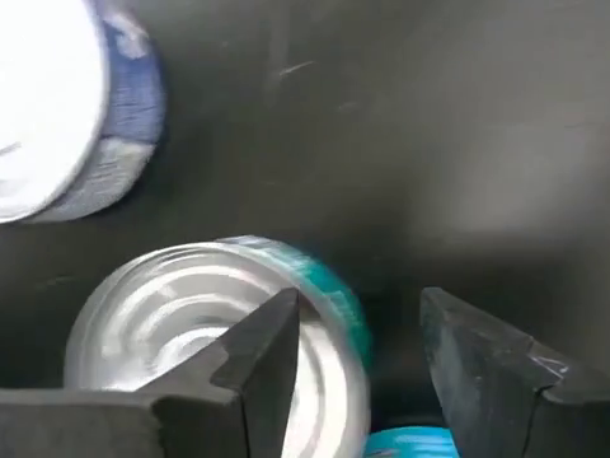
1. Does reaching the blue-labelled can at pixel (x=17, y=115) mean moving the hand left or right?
Left
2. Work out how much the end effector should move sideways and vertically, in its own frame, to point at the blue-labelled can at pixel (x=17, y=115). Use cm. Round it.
Left: 10cm / up: 5cm
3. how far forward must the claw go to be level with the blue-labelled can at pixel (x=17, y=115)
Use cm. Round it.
About 3cm
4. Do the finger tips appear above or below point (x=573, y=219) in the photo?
Below
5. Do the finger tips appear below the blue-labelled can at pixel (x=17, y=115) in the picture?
Yes
